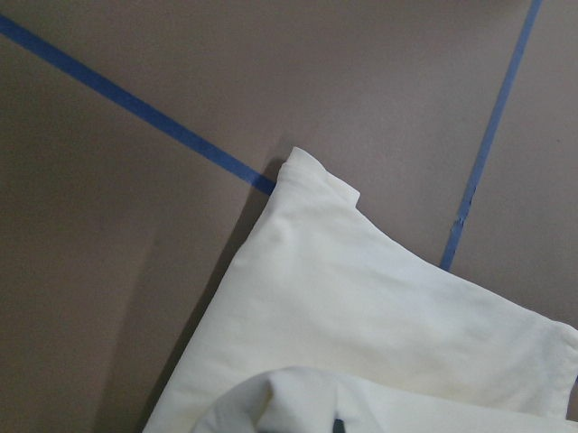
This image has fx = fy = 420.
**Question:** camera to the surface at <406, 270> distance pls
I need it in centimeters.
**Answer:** The depth is 29 cm.

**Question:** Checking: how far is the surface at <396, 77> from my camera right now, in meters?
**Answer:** Around 0.33 m.

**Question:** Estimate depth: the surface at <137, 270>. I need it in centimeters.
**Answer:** Somewhere near 25 cm.

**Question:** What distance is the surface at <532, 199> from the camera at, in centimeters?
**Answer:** The depth is 36 cm.

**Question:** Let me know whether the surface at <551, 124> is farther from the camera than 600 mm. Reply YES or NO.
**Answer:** NO.

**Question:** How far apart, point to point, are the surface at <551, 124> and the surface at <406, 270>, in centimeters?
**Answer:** It's about 22 cm.

